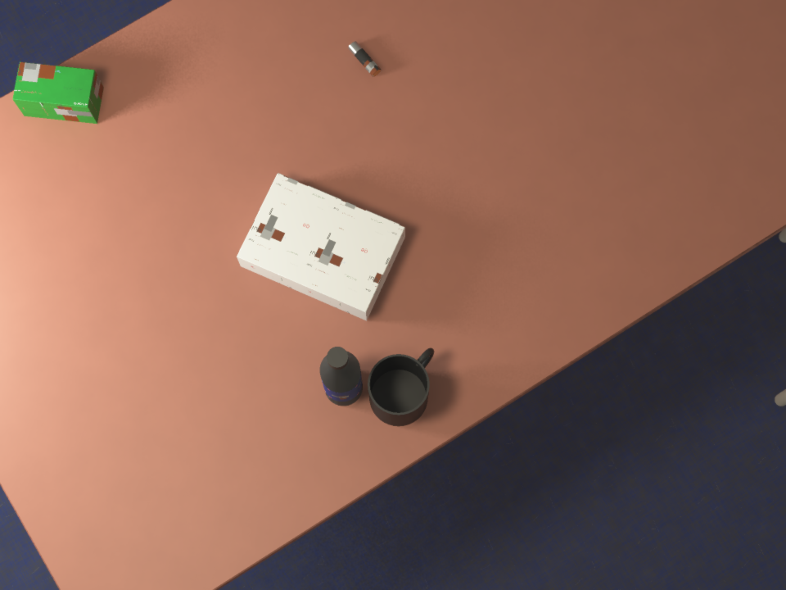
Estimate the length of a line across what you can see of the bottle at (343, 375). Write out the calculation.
Physical span ≈ 5.7 cm
Edges: (321, 379), (360, 373)
Span in the image = √((360 − 321)² + (379 − 373)²) = 39 px
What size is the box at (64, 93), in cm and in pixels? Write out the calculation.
Physical span ≈ 13.6 cm
Edges: (15, 88), (101, 97)
Span in the image = √((101 − 15)² + (97 − 88)²) = 86 px
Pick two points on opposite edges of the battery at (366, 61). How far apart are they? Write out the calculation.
Physical span ≈ 6.8 cm
Edges: (351, 43), (377, 74)
Span in the image = √((377 − 351)² + (74 − 43)²) = 40 px
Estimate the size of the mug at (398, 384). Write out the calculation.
Physical span ≈ 11.1 cm
Edges: (393, 425), (402, 354)
Span in the image = √((402 − 393)² + (425 − 354)²) = 72 px
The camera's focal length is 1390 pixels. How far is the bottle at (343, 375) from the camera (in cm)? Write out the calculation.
Distance = focal length × physical span / span in the image = 1390 × 5.7 / 39 = 203.2 cm
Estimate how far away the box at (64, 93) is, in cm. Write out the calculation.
Distance = focal length × physical span / span in the image = 1390 × 13.6 / 86 = 219.8 cm
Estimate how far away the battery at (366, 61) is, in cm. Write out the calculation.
Distance = focal length × physical span / span in the image = 1390 × 6.8 / 40 = 236.3 cm
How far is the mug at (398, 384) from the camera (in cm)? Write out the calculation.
Distance = focal length × physical span / span in the image = 1390 × 11.1 / 72 = 214.3 cm
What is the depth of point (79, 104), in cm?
221.5
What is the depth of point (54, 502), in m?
2.131
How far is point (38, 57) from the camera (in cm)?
330.0
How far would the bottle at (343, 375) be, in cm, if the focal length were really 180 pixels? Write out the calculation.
Distance = focal length × physical span / span in the image = 180 × 5.7 / 39 = 26.3 cm
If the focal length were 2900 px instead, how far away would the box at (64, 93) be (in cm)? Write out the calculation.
Distance = focal length × physical span / span in the image = 2900 × 13.6 / 86 = 458.6 cm
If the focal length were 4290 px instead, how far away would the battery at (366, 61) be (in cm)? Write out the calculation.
Distance = focal length × physical span / span in the image = 4290 × 6.8 / 40 = 729.3 cm
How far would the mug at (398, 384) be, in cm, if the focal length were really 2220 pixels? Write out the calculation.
Distance = focal length × physical span / span in the image = 2220 × 11.1 / 72 = 342.2 cm
